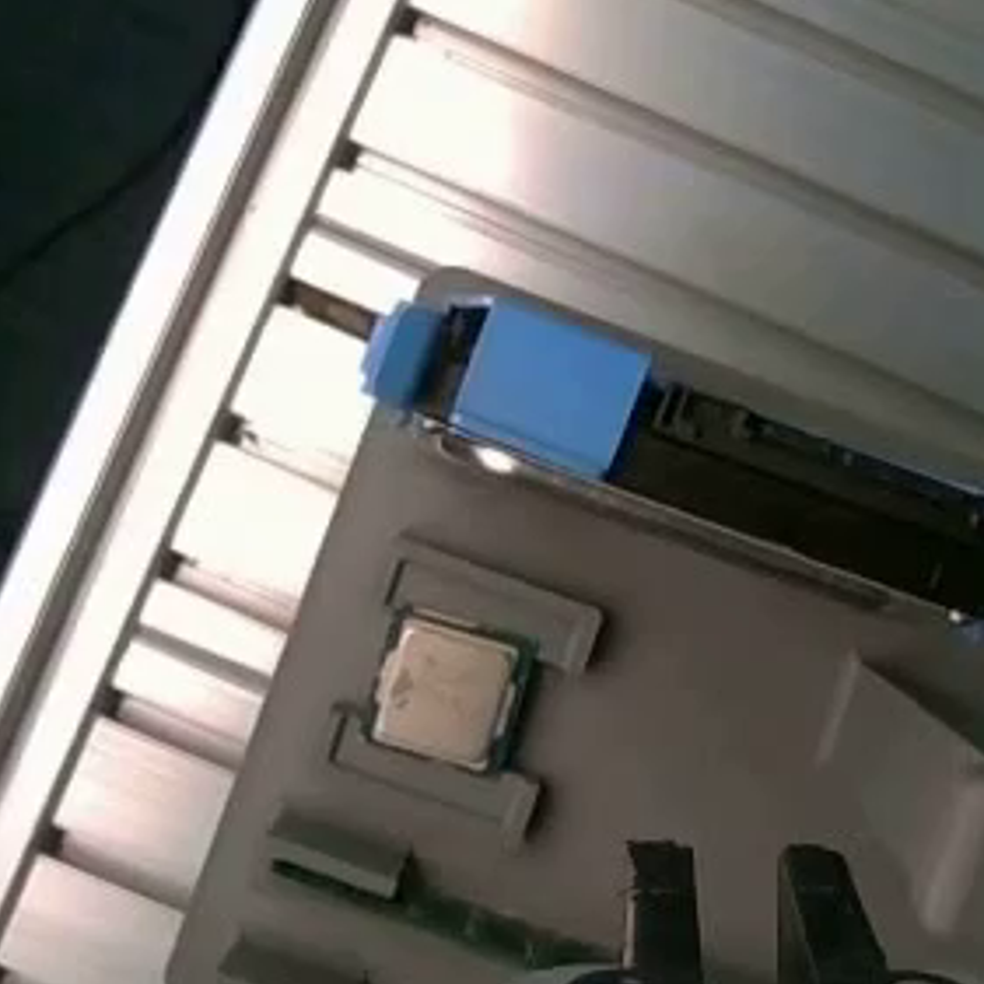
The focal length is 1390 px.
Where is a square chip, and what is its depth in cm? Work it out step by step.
Pixel: (446, 695)
Endpoints: (379, 672), (513, 712)
Size in the image = √((513 - 379)² + (712 - 672)²) = 140 px
True size ≈ 3.6 cm
Depth = focal length · true size / size in the image = 1390 · 3.6 / 140 = 35.7 cm
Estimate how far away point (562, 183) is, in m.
0.378
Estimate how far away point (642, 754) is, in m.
0.368
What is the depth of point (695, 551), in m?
0.368
